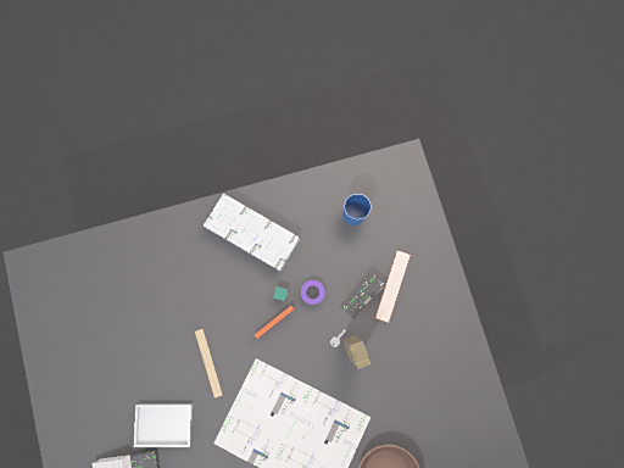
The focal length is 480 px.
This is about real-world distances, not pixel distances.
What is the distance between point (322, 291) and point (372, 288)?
12 centimetres
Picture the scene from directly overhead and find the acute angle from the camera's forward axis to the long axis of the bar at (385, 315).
16 deg
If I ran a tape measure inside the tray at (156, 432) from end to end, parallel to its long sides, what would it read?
12 centimetres
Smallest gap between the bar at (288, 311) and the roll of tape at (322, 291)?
3 centimetres
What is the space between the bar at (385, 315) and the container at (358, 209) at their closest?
11 centimetres
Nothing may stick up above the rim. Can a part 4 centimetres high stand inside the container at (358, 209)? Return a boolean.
true
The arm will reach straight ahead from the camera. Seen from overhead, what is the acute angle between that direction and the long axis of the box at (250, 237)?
63 deg
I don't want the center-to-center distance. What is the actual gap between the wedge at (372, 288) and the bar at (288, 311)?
11 centimetres
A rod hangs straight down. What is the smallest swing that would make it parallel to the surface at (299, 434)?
90 deg
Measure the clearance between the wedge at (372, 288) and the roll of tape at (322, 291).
4 centimetres
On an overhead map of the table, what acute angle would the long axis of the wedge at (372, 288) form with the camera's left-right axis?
48 deg
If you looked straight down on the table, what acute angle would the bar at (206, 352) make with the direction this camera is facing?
22 deg
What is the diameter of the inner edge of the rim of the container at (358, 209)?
6 centimetres
